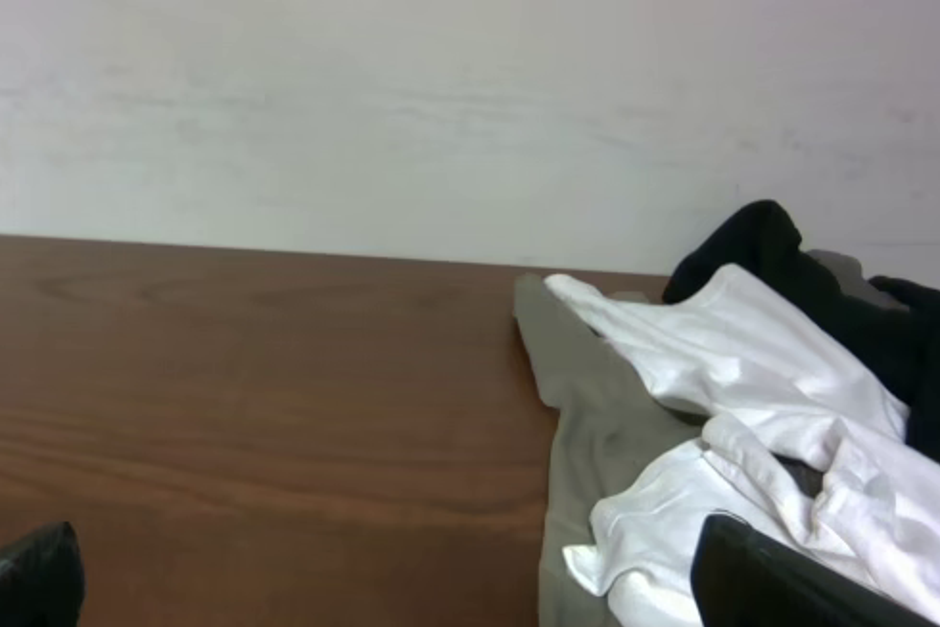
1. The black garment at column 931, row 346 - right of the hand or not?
Yes.
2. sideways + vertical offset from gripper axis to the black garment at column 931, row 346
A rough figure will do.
The gripper should go 13 in to the right and 4 in down.
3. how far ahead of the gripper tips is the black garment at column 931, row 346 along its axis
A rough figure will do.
11 in ahead.
